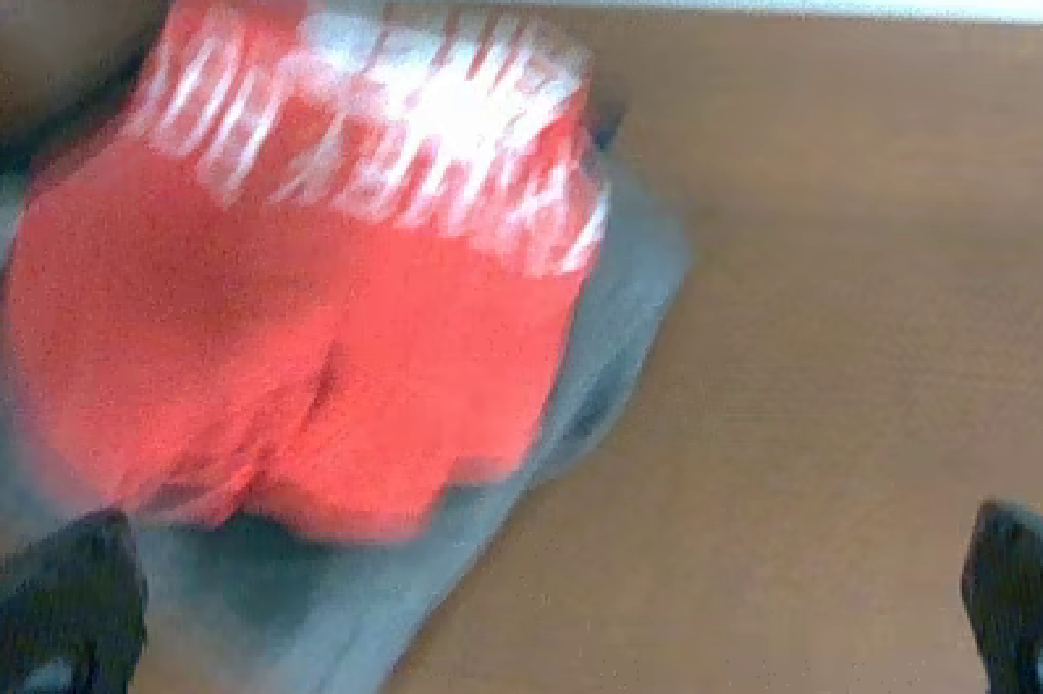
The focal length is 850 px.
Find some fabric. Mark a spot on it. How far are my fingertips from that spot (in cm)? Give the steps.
Where the fingertips would meet: pixel (552, 551), depth ≈ 9.5 cm
Fabric: pixel (305, 252), depth ≈ 29.4 cm
Ahead = object depth − fingertip depth = 29.4 − 9.5 = 19.9 cm
Right of the fingertips ≈ -8.7 cm
Down from the fingertips ≈ -3.3 cm
Straight-line distance = √(ahead² + right² + down²) = √(19.9² + (-8.7)² + (-3.3)²) = 22.0 cm
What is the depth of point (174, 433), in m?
0.28
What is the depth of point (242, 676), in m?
0.35
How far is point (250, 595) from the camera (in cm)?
32.8
